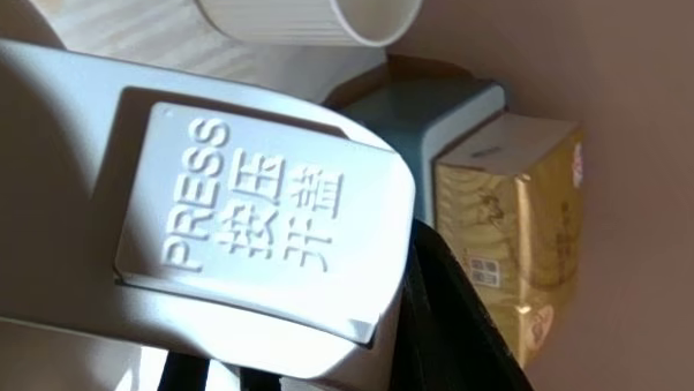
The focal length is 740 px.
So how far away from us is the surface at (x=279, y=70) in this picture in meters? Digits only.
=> 0.482
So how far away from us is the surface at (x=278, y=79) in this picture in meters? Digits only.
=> 0.483
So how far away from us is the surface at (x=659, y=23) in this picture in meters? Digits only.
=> 0.466
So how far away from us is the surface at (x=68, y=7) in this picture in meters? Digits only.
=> 0.350
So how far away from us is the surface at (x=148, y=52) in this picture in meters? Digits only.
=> 0.394
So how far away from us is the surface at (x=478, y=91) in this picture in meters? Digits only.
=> 0.515
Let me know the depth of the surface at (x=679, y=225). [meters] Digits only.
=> 0.541
